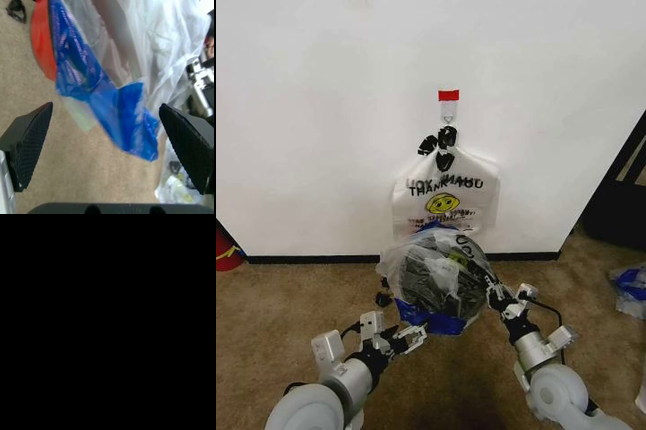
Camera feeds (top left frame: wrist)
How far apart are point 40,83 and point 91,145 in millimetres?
237

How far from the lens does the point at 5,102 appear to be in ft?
1.165

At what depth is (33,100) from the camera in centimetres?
40.9

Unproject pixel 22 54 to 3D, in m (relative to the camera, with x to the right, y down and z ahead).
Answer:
(-0.255, -0.117, 0.411)

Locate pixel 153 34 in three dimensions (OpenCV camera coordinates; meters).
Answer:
(0.047, -0.056, 0.152)

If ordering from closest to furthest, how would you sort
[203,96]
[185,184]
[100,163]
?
[203,96] < [100,163] < [185,184]

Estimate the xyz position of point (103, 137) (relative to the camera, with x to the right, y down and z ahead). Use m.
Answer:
(-0.016, 0.091, 0.578)

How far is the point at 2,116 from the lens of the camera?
1.127ft

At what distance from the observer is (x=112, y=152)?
23.33 inches

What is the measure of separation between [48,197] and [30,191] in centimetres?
5.0

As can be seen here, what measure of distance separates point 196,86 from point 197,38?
0.286 ft

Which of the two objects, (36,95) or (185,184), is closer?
(36,95)

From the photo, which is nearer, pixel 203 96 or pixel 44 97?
pixel 203 96

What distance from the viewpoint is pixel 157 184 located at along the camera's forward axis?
0.754 metres

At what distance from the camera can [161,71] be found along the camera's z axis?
158mm

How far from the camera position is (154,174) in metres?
0.766

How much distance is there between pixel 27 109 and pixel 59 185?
189 millimetres

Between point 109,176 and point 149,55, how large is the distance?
0.467m

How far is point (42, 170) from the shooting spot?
38.6 cm

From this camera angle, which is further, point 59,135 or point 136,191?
point 136,191

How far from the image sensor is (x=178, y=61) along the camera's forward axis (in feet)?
0.526

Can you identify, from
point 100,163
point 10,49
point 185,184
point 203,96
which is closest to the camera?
point 203,96

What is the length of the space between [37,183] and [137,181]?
1.465 feet
